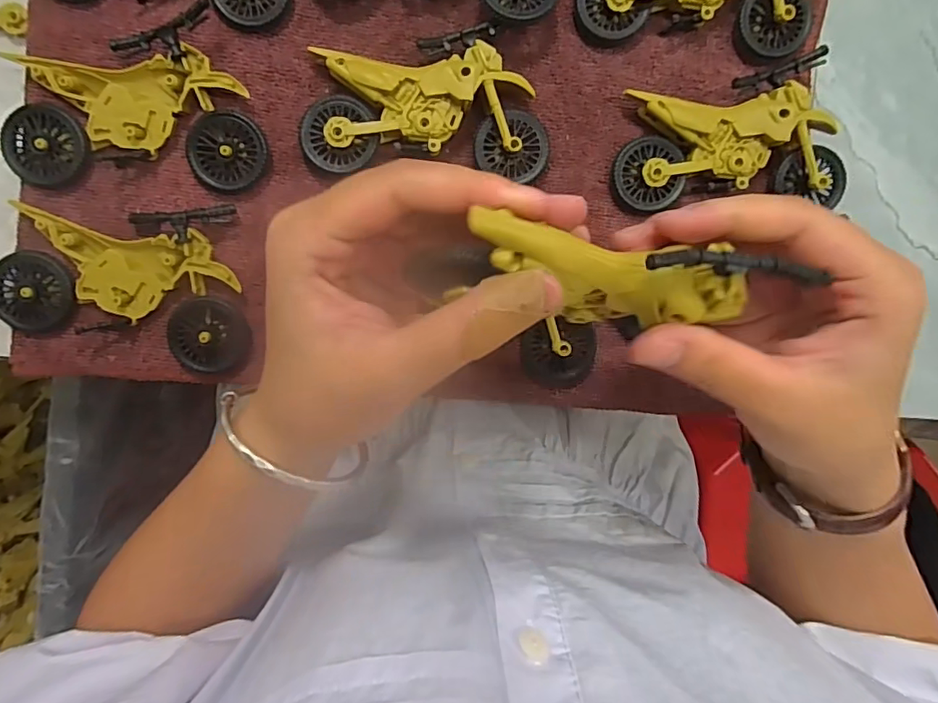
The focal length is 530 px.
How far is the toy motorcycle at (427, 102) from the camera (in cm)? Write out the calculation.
Opposite edges: (324, 143), (542, 132)
True size: about 10.6 cm
Size in pixels = sqrt((542 - 324)^2 + (143 - 132)^2) = 218 px
Depth = focal length * true size / size in pixels = 530 * 10.6 / 218 = 25.8 cm
